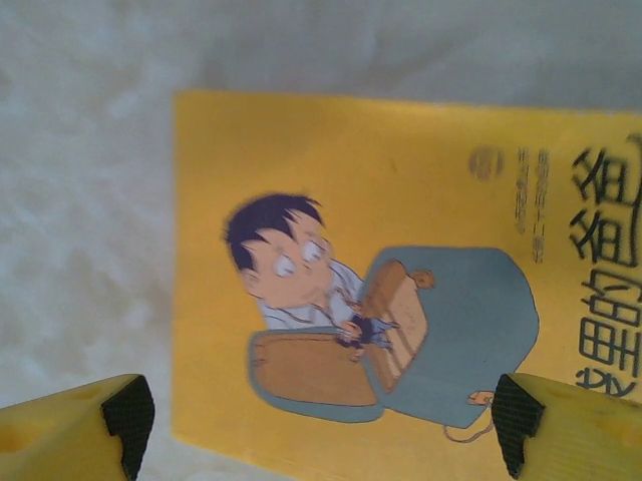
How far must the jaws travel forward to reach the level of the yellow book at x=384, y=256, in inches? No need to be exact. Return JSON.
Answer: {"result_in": 2}
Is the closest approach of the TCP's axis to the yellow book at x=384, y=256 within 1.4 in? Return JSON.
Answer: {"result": true}
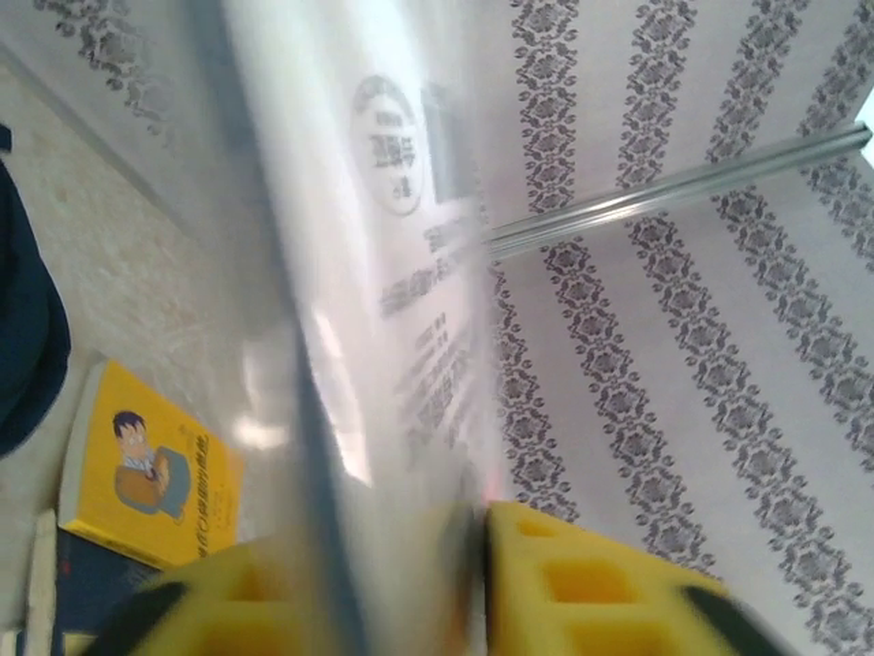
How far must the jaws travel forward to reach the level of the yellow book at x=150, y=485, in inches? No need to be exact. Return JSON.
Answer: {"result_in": 11}
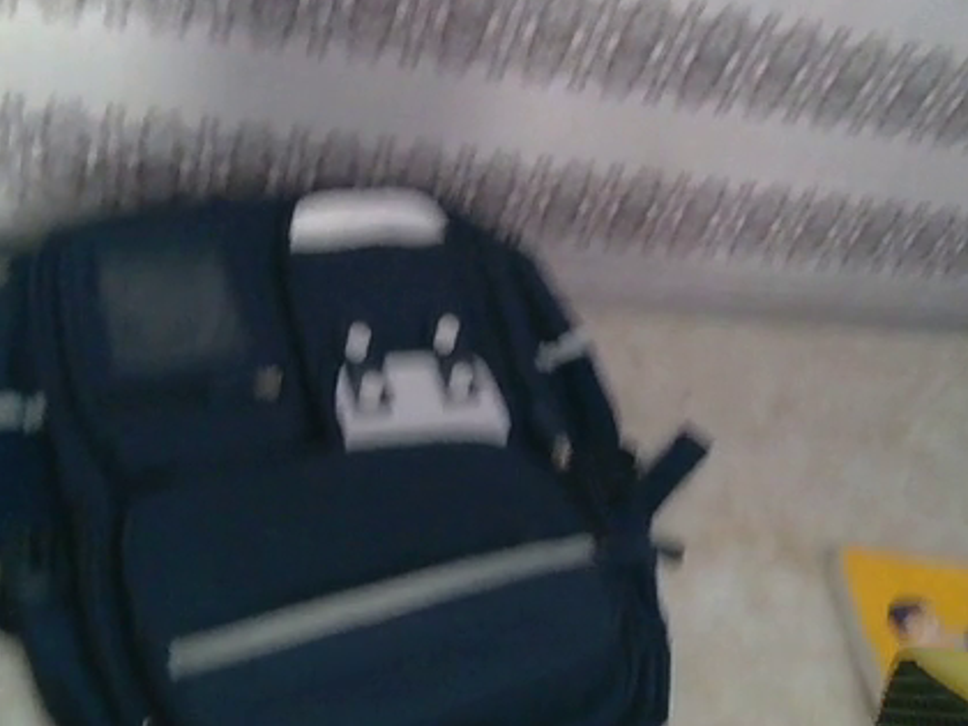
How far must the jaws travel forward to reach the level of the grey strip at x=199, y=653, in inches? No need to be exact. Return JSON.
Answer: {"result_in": 9}
